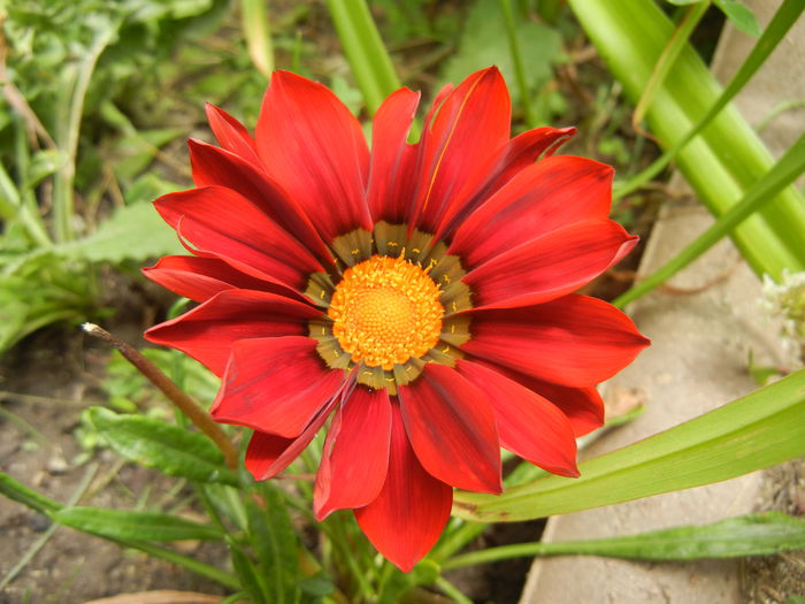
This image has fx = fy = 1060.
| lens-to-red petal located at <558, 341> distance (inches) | 6.5 |
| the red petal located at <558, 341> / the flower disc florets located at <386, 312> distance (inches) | 1.2 |
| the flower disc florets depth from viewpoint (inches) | 7.1 |
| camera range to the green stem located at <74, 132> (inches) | 9.8 |
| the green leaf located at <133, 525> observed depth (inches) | 7.2 |
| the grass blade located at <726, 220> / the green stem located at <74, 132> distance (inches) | 5.8 |
